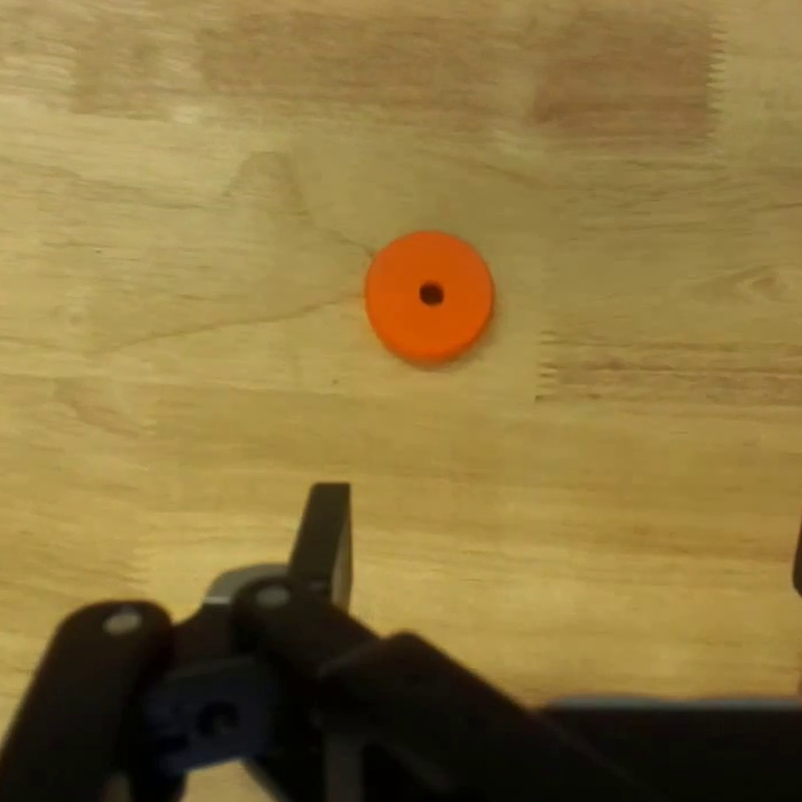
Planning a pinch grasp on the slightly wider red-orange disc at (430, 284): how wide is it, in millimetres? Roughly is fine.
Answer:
37 mm
